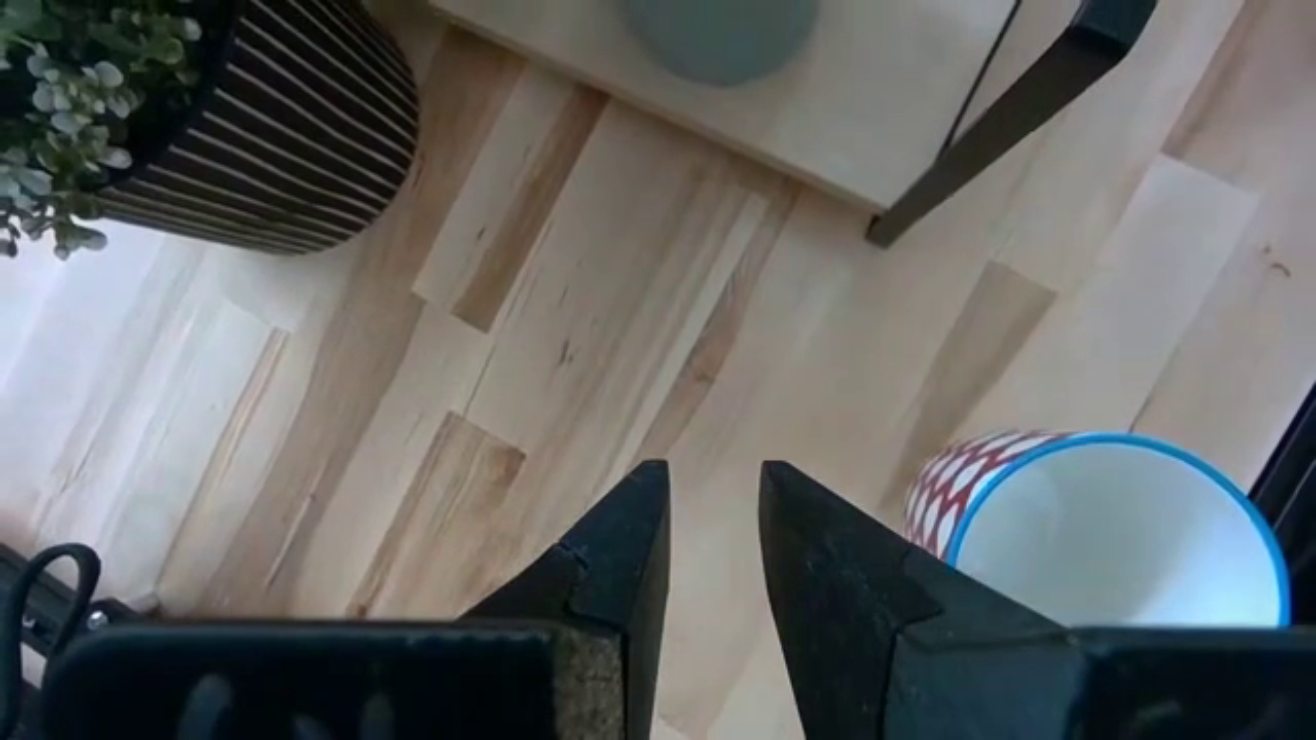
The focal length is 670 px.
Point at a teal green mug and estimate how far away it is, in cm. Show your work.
Pixel: (720, 31)
Edge pixels: (642, 44), (805, 44)
Apparent size = 805 − 642 = 163 px
Real size ≈ 6.2 cm
Depth = focal length × real size / apparent size = 670 × 6.2 / 163 = 25.5 cm
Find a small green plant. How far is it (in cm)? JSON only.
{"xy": [99, 95], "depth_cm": 16.7}
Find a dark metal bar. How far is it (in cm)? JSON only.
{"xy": [1008, 112], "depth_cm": 14.0}
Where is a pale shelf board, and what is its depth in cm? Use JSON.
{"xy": [885, 103], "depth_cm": 24.3}
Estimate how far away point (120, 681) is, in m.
0.034
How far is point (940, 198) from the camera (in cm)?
20.2
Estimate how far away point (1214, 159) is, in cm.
27.0
